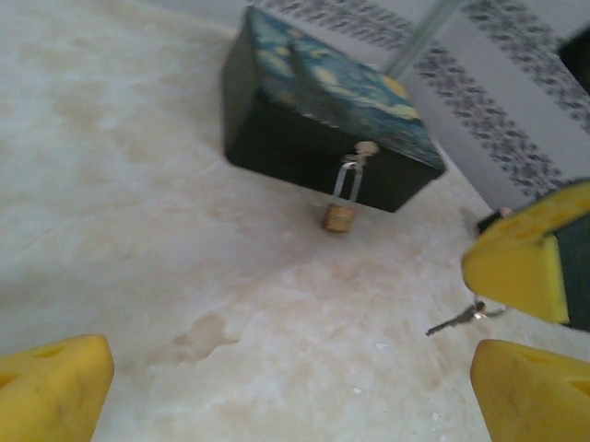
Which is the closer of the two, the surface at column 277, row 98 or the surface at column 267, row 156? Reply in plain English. Looking at the surface at column 277, row 98 and the surface at column 267, row 156, the camera sits closer to the surface at column 277, row 98.
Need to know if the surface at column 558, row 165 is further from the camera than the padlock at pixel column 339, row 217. Yep.
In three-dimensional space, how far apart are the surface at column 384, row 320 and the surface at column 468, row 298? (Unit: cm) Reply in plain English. The real-world distance between the surface at column 384, row 320 and the surface at column 468, row 298 is approximately 15.9 cm.
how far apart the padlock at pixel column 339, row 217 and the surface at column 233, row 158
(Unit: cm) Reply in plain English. The actual distance between the padlock at pixel column 339, row 217 and the surface at column 233, row 158 is close to 12.2 cm.
